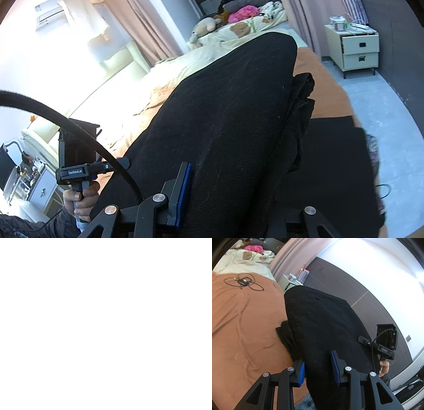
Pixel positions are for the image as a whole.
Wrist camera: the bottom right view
> what depth is the black pants at x=324, y=325 at
roughly 15.6 cm
> For this photo, is the spot at pixel x=302, y=340 or the spot at pixel x=352, y=268 closer to the camera?
the spot at pixel x=302, y=340
> Looking at this photo, would you say the spot at pixel x=314, y=278 is nearer to the camera than the spot at pixel x=262, y=313?
no
> What's farther from the viewpoint: the spot at pixel x=357, y=311 or the spot at pixel x=317, y=272?
the spot at pixel x=317, y=272
